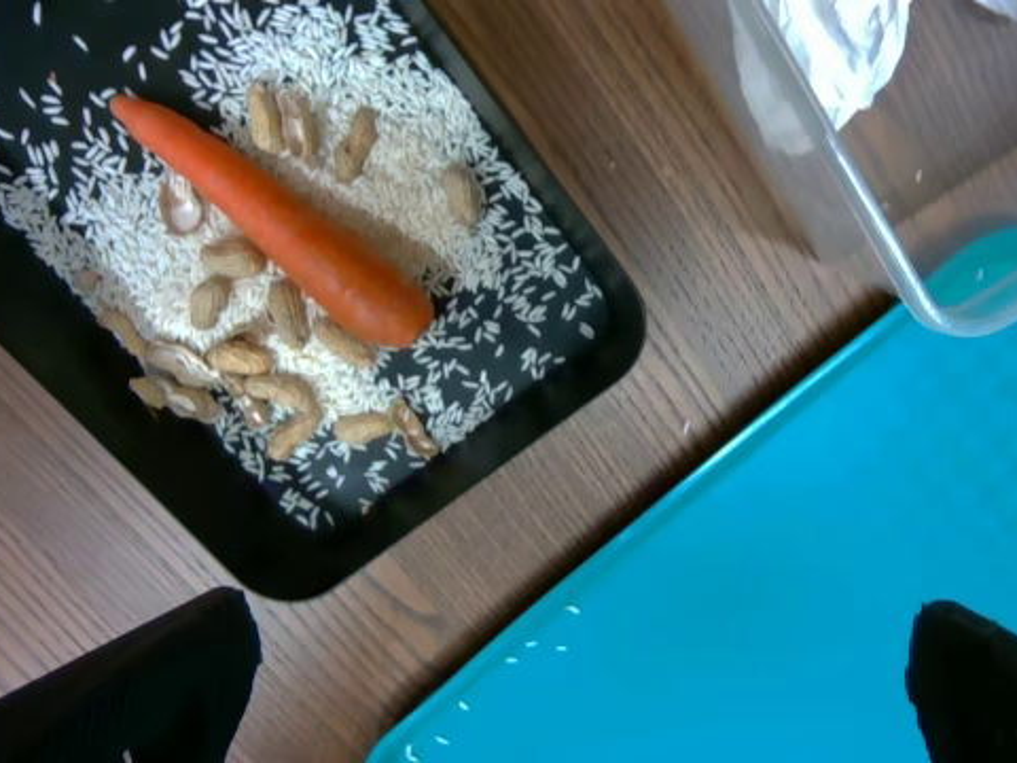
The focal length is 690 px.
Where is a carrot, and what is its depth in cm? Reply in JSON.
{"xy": [335, 265], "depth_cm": 24.6}
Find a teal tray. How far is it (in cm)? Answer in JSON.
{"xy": [1003, 473], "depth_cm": 31.0}
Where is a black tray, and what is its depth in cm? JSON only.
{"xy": [289, 560], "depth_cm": 28.5}
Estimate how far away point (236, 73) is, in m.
0.250
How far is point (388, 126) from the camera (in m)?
0.257
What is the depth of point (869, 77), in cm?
24.9
